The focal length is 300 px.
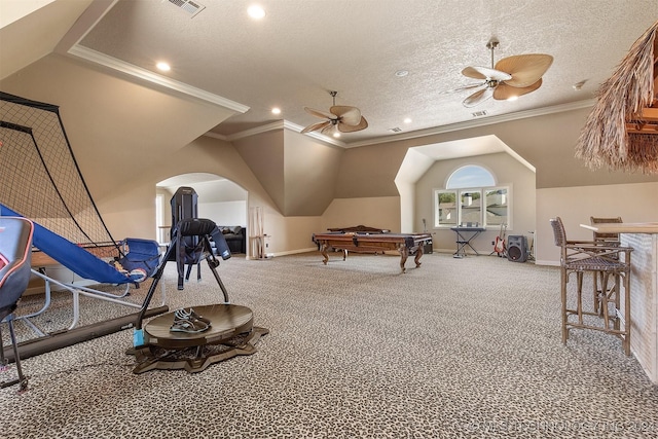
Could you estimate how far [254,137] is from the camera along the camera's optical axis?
25.5 feet

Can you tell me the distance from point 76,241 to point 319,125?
476 centimetres

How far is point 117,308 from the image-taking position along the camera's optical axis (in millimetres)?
3975

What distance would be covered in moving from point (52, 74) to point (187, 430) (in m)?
4.62

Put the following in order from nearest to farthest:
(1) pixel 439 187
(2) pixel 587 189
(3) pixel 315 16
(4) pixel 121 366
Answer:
(4) pixel 121 366 → (3) pixel 315 16 → (2) pixel 587 189 → (1) pixel 439 187

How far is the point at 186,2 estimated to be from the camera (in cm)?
304

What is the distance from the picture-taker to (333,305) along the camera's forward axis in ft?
13.1

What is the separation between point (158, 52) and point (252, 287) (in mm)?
3659

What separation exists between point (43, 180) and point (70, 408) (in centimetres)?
433

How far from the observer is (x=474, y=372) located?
2.25 meters

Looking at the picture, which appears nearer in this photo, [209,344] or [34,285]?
[209,344]

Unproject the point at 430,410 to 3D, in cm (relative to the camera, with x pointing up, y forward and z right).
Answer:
(-114, 182, 60)

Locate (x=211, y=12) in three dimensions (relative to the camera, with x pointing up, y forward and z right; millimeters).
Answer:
(2187, 3219, -1246)

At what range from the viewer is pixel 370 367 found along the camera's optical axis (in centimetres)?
235

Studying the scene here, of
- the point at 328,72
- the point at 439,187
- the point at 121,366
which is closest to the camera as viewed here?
the point at 121,366

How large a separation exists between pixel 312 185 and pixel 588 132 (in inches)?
285

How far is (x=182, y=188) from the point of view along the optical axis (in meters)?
2.70

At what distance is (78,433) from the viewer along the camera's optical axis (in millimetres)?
1659

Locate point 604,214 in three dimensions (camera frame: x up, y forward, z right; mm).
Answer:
(107, 6355, 5748)

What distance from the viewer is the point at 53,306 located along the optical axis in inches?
162

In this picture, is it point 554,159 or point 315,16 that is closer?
point 315,16

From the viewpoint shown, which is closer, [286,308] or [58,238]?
[58,238]

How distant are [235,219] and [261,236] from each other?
2739 mm
